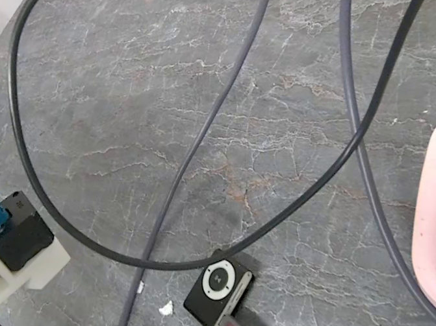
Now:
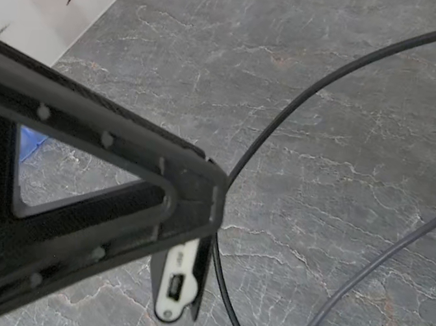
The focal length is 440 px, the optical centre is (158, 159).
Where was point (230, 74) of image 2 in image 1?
[110, 21]
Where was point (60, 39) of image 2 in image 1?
out of view
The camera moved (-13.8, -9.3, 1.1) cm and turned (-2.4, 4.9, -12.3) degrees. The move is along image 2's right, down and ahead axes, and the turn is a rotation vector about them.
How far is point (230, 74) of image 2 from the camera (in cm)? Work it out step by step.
Match in image 1: (110, 21)
Lens distortion: small, but non-square pixels can throw off triangulation
Depth ≈ 47.1 cm
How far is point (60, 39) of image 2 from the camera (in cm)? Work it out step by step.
Match in image 1: out of view, so can't triangulate
Depth ≈ 67.3 cm
